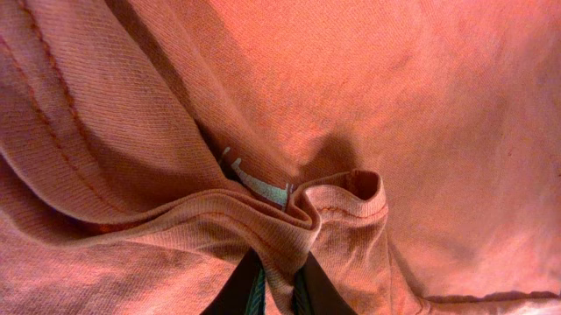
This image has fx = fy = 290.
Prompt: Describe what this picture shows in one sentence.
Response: A close-up of a crumpled orange-red garment with stitched seams, with the dark tips of a gripper at the bottom edge near a bunched fold.

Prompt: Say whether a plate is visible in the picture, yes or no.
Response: No, there isn't one.

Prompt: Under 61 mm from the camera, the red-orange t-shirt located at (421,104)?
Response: No.

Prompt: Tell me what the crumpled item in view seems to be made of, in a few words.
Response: Soft knitted fabric

